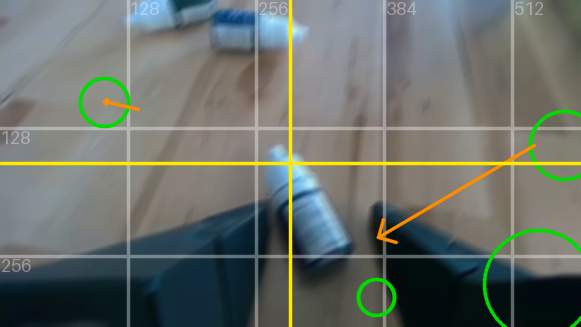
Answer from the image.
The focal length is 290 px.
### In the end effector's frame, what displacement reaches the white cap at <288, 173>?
1.3 cm left, 1.6 cm up, 0.1 cm forward

